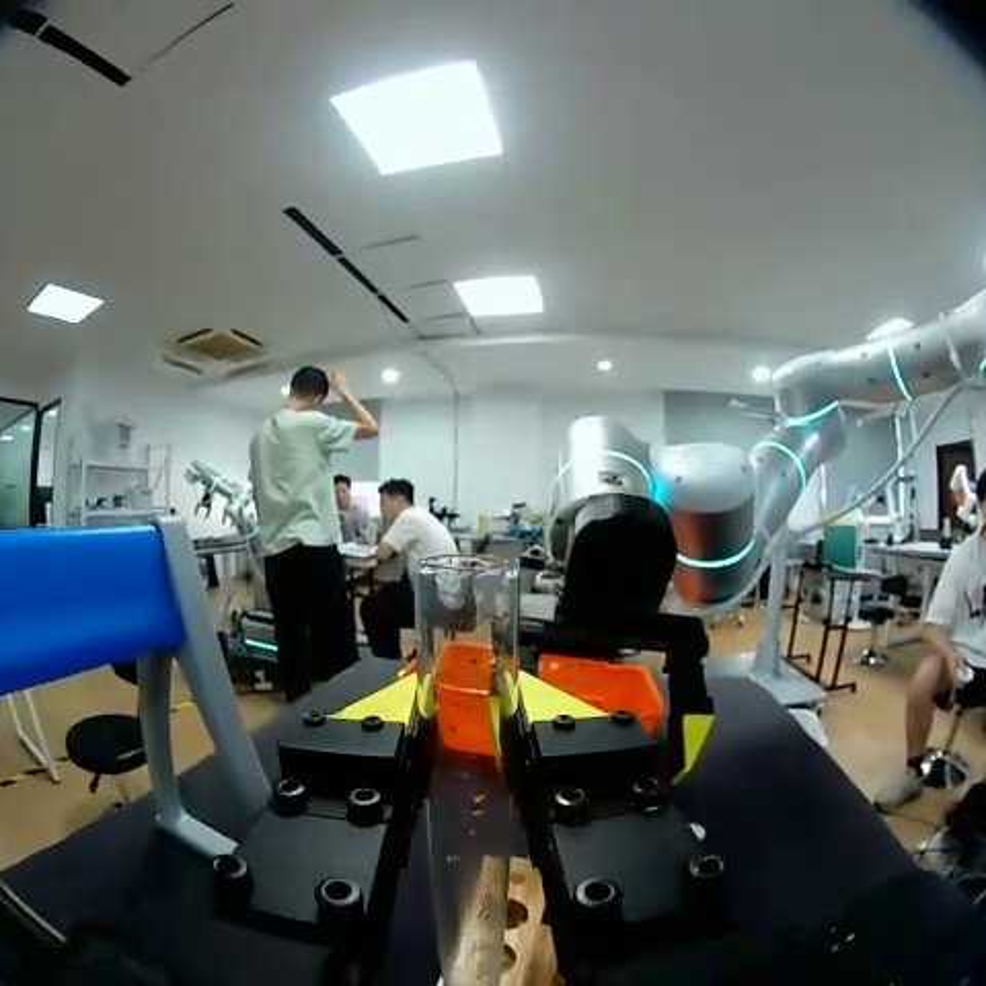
Input: In the real world, how wide is the orange bin located at (465,666) (cm)? Leave out the unit.
Output: 1.3
Input: How far does the orange bin located at (465,666) lie from the point of view of this shot (cm)? Leave out the unit.
Output: 10.2
